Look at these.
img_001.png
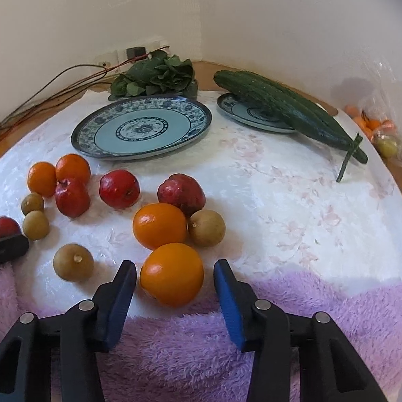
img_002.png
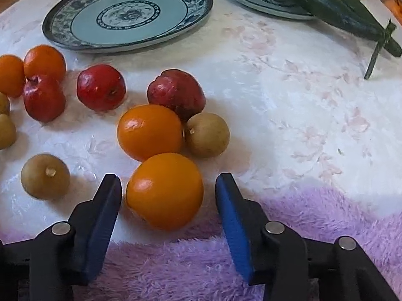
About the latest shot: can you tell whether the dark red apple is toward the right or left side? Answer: left
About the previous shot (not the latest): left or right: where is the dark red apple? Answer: left
